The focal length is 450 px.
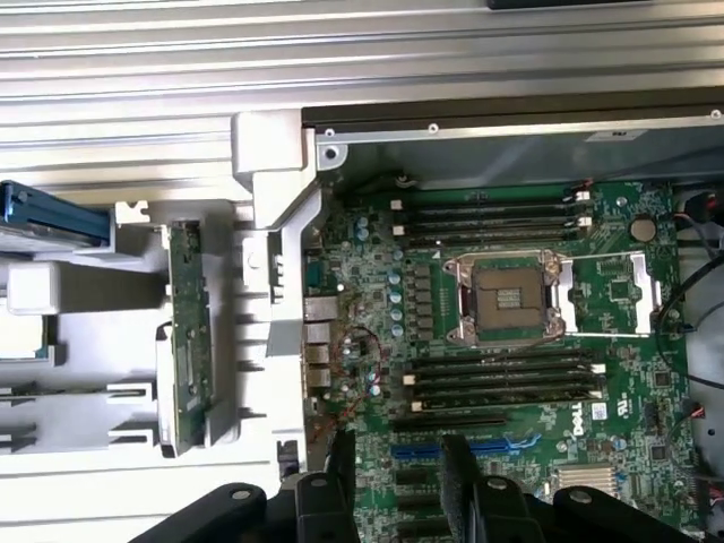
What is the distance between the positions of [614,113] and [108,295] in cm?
31.2

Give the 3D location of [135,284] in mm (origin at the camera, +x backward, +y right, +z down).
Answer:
(-333, -170, 6)

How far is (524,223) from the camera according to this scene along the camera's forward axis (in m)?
0.360

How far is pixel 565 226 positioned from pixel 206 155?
12.06 inches

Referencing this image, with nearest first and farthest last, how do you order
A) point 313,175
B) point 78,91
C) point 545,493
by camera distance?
point 313,175 < point 545,493 < point 78,91

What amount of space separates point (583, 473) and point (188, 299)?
1.085ft

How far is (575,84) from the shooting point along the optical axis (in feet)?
1.273

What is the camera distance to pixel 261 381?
37.6 centimetres

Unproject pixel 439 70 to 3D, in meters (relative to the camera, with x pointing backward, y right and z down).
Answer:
(-0.389, 0.069, -0.181)

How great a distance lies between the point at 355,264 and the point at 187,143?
0.183 m

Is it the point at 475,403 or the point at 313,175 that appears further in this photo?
the point at 475,403

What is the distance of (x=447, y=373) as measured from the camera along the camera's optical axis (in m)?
0.353

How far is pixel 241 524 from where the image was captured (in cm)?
9.3

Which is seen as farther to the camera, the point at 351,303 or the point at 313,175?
the point at 351,303

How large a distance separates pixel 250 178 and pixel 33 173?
28.8 cm

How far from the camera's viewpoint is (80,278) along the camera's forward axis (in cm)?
25.6

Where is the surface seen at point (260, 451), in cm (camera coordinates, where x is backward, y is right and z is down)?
(-37.3, -8.4, 14.8)

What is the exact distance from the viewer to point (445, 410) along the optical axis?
0.323m

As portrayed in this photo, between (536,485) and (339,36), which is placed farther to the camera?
(339,36)

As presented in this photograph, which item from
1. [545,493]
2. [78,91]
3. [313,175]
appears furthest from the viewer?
[78,91]

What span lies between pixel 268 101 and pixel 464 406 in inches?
12.01

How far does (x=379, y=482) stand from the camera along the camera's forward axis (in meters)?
0.353

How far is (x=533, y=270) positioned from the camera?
357mm
